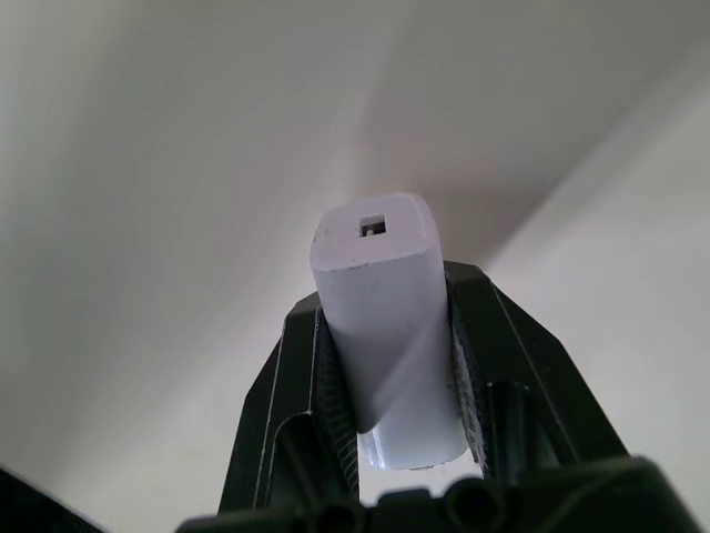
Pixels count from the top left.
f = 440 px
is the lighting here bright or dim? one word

Dim

Say the depth of the spot at pixel (317, 237). Answer in cm.

Around 8.0 centimetres.

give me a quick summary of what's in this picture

A black two-finger gripper holds a white, rounded block-like object with a small rectangular slot in its end, in front of a plain pale background.

Determine whether the spot at pixel (396, 178) is located at a distance greater than 6 centimetres from the camera.

Yes.

What depth would a depth sensor at the camera report for the white charger located at (388, 334) (cm)?

Roughly 7.3 centimetres.

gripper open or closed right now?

Partly closed, gripping something

How far is the spot at pixel (338, 248) from me, looking through this camera (cm)?

About 7.5 centimetres.

